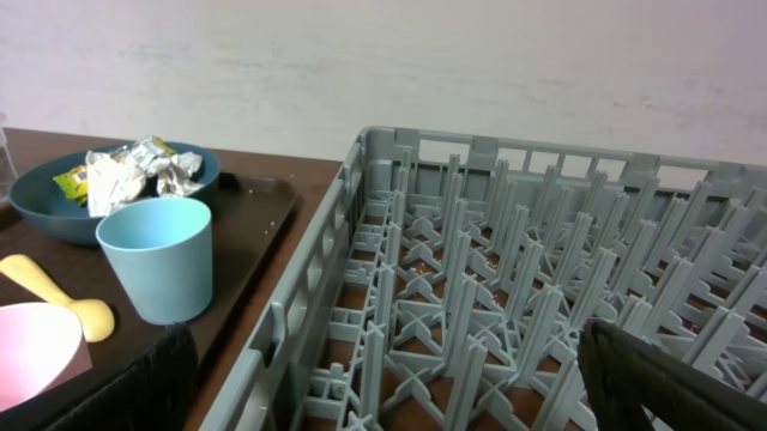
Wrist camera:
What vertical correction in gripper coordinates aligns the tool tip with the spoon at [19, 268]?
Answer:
Shift 11.7 cm down.
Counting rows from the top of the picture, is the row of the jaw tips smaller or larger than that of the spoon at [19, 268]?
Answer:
The row number is larger for the jaw tips.
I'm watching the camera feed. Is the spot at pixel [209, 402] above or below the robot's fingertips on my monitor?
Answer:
The spot at pixel [209, 402] appears below the robot's fingertips in the picture.
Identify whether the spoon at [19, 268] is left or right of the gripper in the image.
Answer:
That's left.
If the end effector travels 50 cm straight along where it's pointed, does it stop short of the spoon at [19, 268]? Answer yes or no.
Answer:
No.
